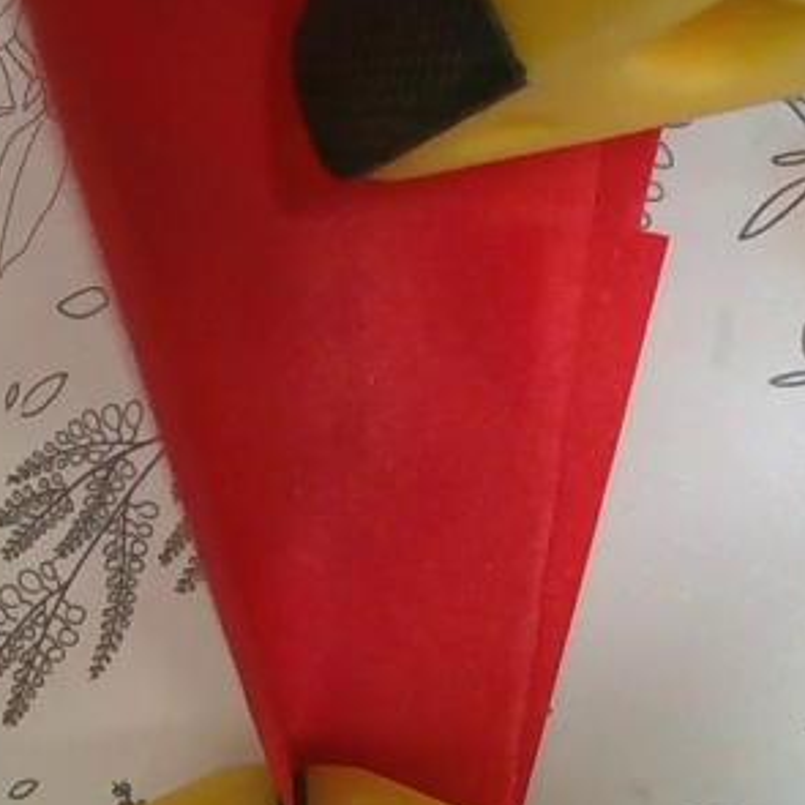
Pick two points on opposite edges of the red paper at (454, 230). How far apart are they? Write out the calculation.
Physical span ≈ 5.2 cm
Edge pixels: (130, 334), (652, 167)
Span in the image = √((652 − 130)² + (334 − 167)²) = 548 px
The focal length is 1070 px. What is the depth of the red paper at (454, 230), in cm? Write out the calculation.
Distance = focal length × physical span ÷ span in the image = 1070 × 5.2 ÷ 548 = 10.2 cm
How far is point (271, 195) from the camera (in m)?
0.102
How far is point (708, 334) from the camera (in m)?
0.095
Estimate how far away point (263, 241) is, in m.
0.102
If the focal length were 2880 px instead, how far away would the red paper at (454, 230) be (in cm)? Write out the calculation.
Distance = focal length × physical span ÷ span in the image = 2880 × 5.2 ÷ 548 = 27.3 cm
